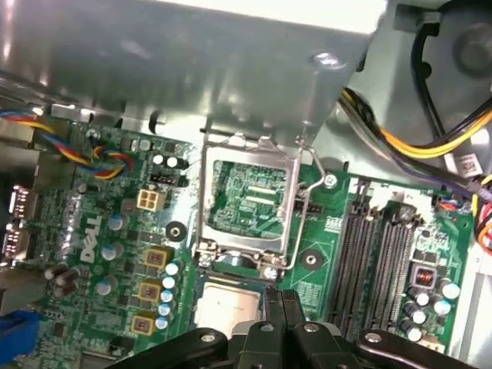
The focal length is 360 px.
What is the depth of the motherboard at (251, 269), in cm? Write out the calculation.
Real size: about 24.5 cm
Edges: (10, 260), (461, 278)
Apparent size = sqrt((461 - 10)^2 + (278 - 260)^2) = 451 px
Depth = focal length * real size / apparent size = 360 * 24.5 / 451 = 19.6 cm
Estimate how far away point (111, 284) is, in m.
0.195
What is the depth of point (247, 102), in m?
0.111
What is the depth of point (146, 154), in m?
0.196
